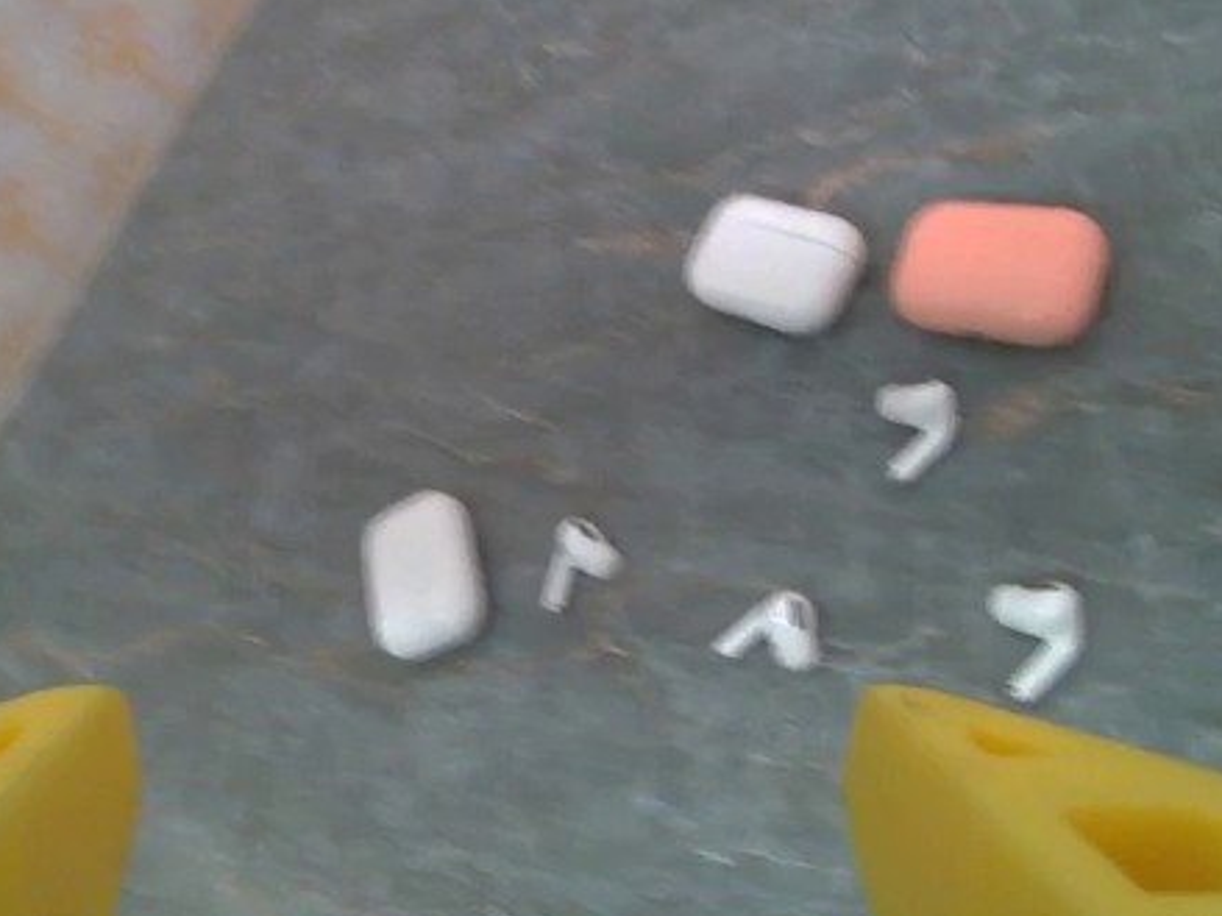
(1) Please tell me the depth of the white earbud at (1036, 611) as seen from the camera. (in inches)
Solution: The distance between the lens and the white earbud at (1036, 611) is 11.5 in.
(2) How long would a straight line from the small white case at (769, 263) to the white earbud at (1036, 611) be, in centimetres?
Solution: The small white case at (769, 263) and the white earbud at (1036, 611) are 14.2 cm apart.
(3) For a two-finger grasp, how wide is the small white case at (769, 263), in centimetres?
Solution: The small white case at (769, 263) has a width of 5.9 cm.
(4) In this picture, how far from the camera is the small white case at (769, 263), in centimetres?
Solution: The estimated depth of the small white case at (769, 263) from the camera is 38.1 cm.
